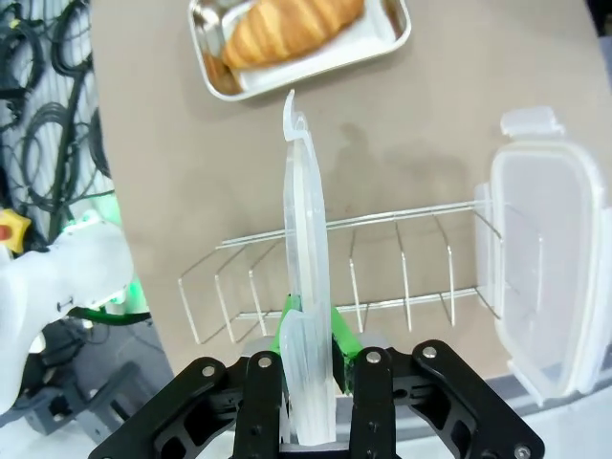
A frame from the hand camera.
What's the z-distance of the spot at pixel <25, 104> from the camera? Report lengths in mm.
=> 567 mm
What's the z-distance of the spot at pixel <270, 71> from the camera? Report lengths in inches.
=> 12.6 in
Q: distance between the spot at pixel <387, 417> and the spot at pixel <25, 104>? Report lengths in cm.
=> 89.5 cm
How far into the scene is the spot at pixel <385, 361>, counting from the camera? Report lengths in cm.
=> 10.1 cm
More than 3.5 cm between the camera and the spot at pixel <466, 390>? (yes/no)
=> Yes
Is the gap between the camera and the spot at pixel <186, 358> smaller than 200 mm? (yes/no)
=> No
